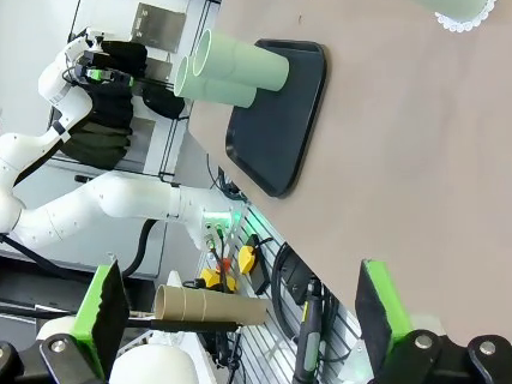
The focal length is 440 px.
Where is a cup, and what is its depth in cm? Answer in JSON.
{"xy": [226, 59], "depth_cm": 72.0}
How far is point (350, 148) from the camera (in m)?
0.565
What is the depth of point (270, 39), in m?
0.886
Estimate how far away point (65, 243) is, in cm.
452.0
